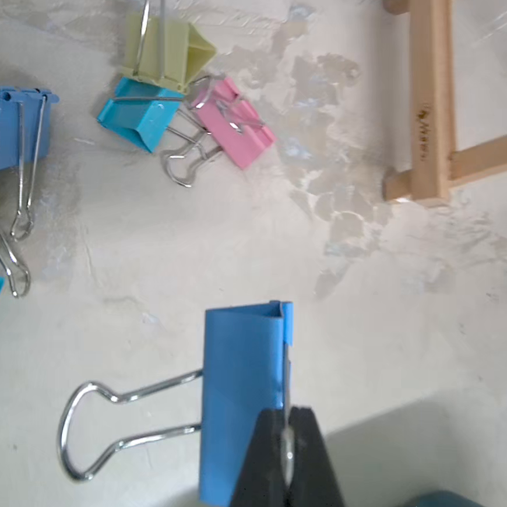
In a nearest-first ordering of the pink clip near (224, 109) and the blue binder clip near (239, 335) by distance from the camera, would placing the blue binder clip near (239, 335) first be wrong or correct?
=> correct
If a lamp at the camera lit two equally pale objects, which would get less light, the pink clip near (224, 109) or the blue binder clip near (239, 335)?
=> the pink clip
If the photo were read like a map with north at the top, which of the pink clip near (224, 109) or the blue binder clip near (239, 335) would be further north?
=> the pink clip
